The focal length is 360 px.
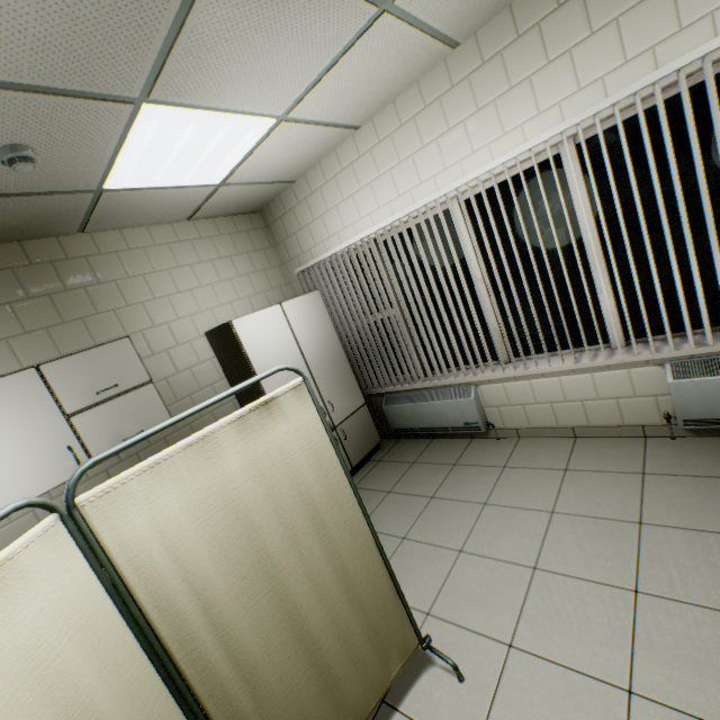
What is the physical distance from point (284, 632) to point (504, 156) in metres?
3.16

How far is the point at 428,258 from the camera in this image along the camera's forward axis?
143 inches

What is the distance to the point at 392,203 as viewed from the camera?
3449 mm

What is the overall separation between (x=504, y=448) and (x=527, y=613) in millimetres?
1717

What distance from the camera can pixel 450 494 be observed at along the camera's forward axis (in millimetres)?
3172

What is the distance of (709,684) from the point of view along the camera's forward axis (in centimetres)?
143

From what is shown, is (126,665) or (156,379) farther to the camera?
(156,379)

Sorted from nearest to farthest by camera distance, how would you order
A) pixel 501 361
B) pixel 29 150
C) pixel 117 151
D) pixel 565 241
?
pixel 29 150 < pixel 117 151 < pixel 565 241 < pixel 501 361

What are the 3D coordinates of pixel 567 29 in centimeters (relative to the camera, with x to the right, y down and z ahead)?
(132, -210, 229)

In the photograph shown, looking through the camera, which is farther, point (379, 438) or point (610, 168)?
point (379, 438)

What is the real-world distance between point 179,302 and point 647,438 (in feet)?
14.4

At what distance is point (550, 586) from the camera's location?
2.05 m

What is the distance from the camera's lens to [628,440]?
2949 millimetres

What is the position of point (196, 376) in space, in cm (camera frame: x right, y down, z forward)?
(-168, 17, 369)

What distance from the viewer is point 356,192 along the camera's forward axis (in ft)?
11.9

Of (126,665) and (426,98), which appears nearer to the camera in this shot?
(126,665)

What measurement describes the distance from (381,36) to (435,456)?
11.5 feet

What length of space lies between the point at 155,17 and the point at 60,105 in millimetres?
671

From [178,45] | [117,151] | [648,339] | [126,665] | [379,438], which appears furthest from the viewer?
[379,438]

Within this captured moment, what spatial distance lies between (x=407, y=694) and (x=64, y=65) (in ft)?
10.9

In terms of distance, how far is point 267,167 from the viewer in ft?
10.9

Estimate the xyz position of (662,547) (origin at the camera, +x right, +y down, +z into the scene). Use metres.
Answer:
(1.69, 1.05, 2.02)

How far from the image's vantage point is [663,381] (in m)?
2.71
